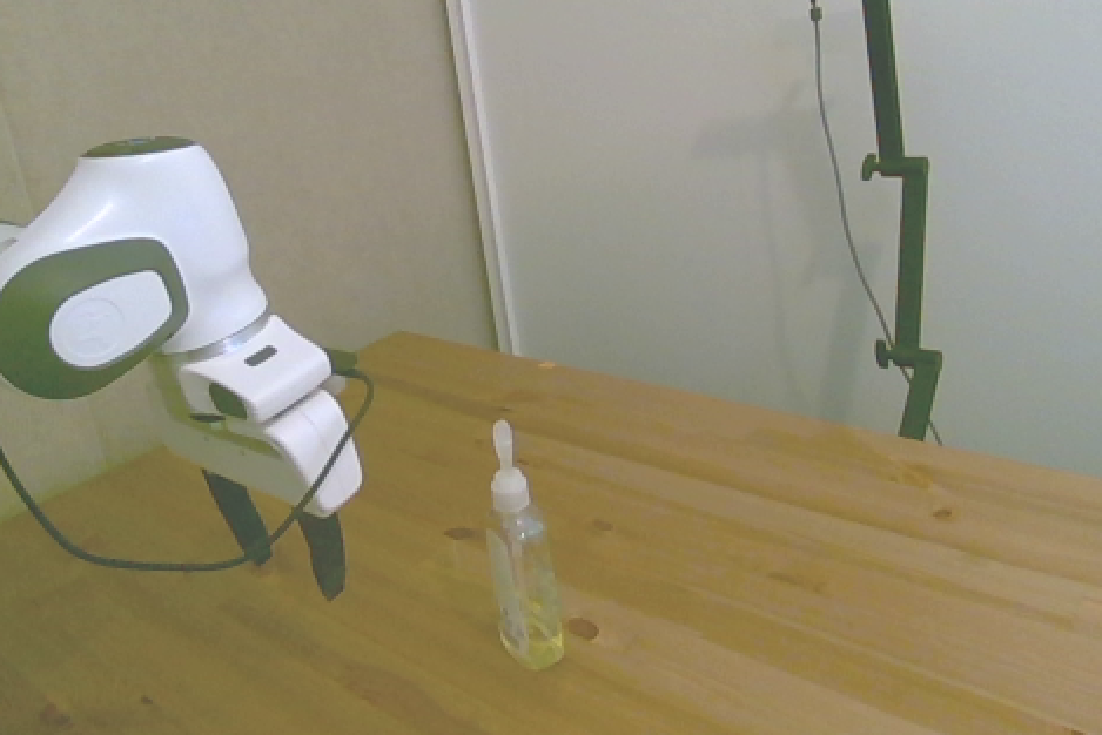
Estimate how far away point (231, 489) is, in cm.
70.7
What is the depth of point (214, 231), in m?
0.588
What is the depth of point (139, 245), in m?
0.543
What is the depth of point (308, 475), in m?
0.591
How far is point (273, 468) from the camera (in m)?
0.624
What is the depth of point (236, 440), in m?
0.642
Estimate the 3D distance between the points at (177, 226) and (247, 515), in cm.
26.8
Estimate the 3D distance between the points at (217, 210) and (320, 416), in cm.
14.8
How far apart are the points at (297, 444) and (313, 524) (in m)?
0.090
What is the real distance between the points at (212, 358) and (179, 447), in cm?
14.8
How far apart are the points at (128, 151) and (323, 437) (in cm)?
21.5
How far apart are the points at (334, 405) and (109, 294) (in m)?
0.159
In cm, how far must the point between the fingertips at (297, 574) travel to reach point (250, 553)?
4.3
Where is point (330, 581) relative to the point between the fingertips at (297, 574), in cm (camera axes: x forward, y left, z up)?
-3.9, -3.4, 0.9
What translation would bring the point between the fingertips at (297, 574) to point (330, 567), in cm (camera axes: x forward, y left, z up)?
-4.3, -3.5, 2.1
